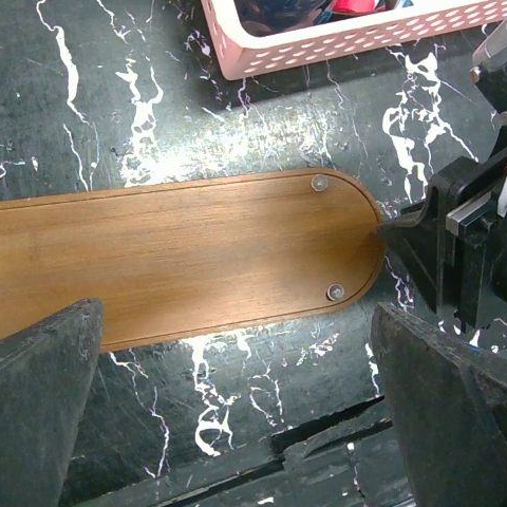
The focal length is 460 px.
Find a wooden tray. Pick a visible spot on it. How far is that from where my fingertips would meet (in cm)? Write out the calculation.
Where the fingertips would meet: pixel (234, 312), depth ≈ 14.9 cm
Wooden tray: pixel (208, 256), depth ≈ 29.8 cm
Ahead = object depth - fingertip depth = 29.8 - 14.9 = 14.9 cm
Right of the fingertips ≈ -1.9 cm
Down from the fingertips ≈ -1.9 cm
Total distance = sqrt(ahead^2 + right^2 + down^2) = sqrt(14.9^2 + (-1.9)^2 + (-1.9)^2) = 15.1 cm
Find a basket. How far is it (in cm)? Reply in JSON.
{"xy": [251, 55], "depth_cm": 26.0}
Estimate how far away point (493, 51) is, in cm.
16.1
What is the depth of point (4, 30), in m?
0.290
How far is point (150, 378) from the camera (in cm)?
32.0
